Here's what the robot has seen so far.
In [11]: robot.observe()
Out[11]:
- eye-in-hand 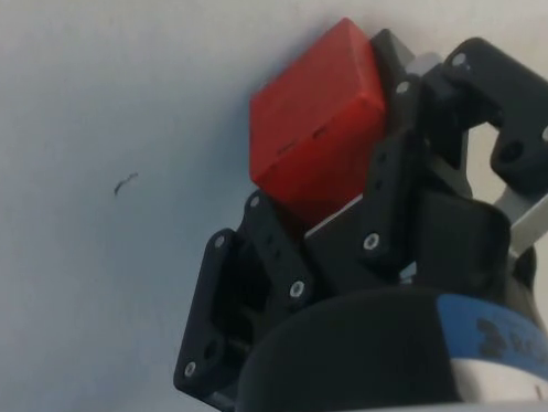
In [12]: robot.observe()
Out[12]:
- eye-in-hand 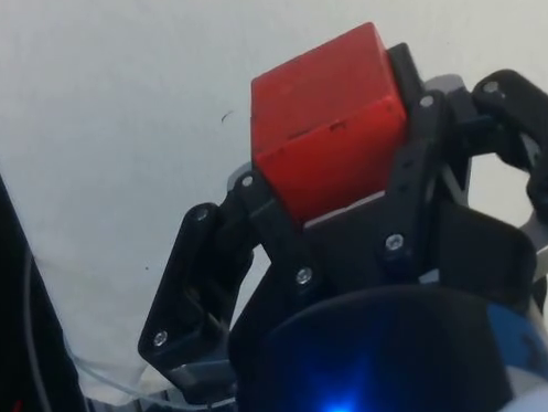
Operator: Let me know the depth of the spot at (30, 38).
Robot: ~57.4 centimeters
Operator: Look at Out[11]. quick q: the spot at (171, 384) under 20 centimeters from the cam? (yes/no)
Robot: no
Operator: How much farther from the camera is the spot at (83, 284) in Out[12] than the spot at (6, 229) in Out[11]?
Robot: 43.7 centimeters
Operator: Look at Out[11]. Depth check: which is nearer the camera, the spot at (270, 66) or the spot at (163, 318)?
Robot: the spot at (270, 66)
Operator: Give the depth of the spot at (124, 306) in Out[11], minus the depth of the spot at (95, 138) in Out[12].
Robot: -28.0 centimeters
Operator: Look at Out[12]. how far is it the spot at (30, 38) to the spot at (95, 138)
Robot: ~10.6 centimeters
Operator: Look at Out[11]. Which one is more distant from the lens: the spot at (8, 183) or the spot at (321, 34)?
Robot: the spot at (8, 183)
